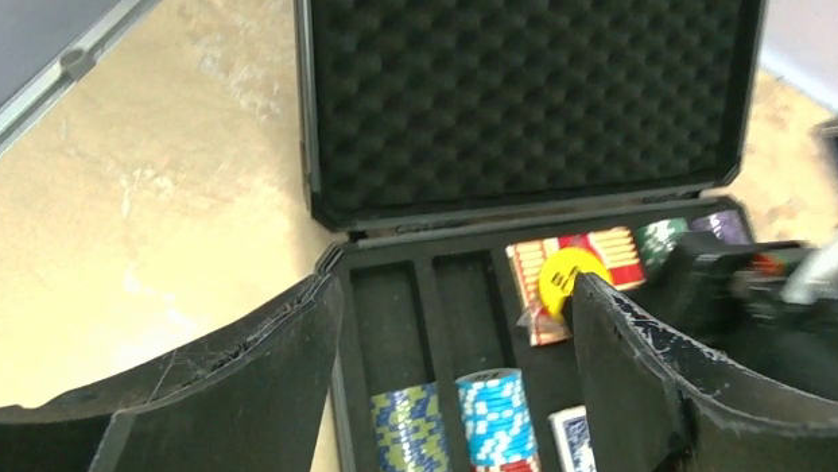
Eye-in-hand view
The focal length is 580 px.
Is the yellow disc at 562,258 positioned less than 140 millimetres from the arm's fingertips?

No

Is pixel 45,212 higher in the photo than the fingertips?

Yes

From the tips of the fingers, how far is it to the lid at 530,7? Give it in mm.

About 274 millimetres

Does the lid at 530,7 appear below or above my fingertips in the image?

Above

